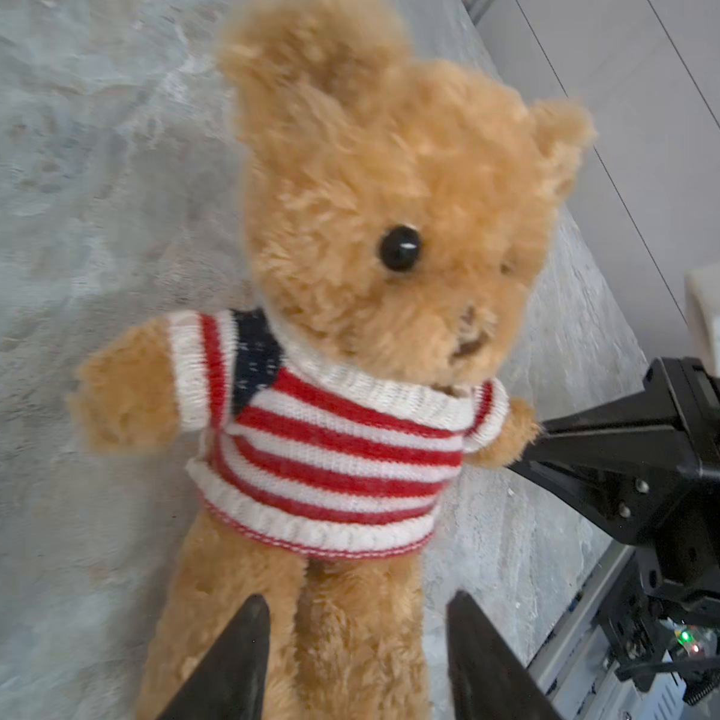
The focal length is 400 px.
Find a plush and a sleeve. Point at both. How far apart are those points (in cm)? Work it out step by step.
Plush: at (410, 178), depth ≈ 12.0 cm
Sleeve: at (491, 398), depth ≈ 20.3 cm
Difference across the image ≈ 8.3 cm
Depth difference = 20.3 - 12.0 = 8.3 cm
Distance = √(difference across the image² + depth difference²) = √(8.3² + 8.3²) = 11.7 cm
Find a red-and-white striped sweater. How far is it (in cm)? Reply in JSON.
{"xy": [326, 471], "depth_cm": 16.2}
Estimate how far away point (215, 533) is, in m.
0.178
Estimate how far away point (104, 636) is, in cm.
18.4
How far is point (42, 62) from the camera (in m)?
0.253
